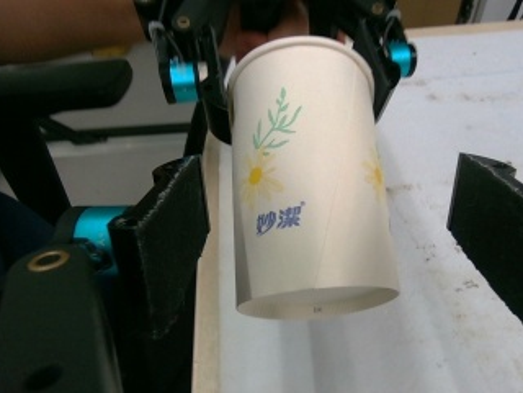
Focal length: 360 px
Give me the width of the floral white paper cup, please.
~4.4 cm.
distance from camera to the floral white paper cup?
~8.8 cm.
How long does the floral white paper cup measure from end to end?
~8.7 cm.
